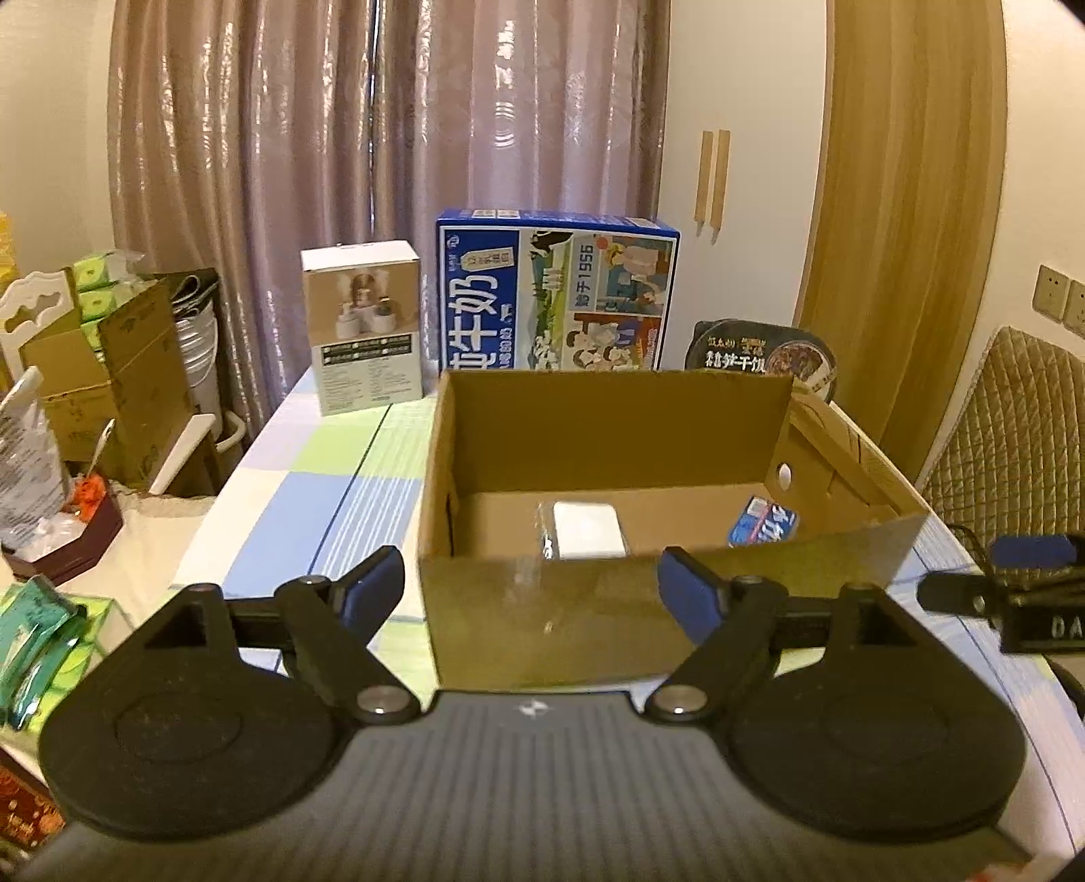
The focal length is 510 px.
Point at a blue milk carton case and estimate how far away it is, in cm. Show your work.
Pixel: (536, 289)
Opposite edges: (440, 288), (671, 292)
Size in the image = √((671 − 440)² + (292 − 288)²) = 231 px
True size ≈ 27.2 cm
Distance from the camera = focal length × true size ÷ size in the image = 510 × 27.2 ÷ 231 = 60.1 cm
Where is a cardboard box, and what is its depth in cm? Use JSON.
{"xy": [359, 289], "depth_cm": 52.1}
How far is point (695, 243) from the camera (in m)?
1.114
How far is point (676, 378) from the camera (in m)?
0.429
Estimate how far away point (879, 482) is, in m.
0.324
